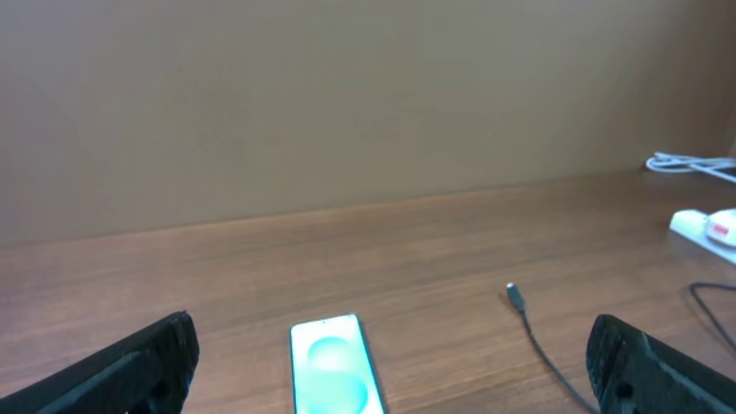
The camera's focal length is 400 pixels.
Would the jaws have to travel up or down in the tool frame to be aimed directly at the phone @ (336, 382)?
It's down.

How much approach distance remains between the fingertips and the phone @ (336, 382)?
Still 0.165 meters.

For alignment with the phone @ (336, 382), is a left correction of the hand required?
Yes

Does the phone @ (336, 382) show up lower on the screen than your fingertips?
Yes.

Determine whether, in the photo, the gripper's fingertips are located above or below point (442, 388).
The gripper's fingertips appear above point (442, 388) in the photo.

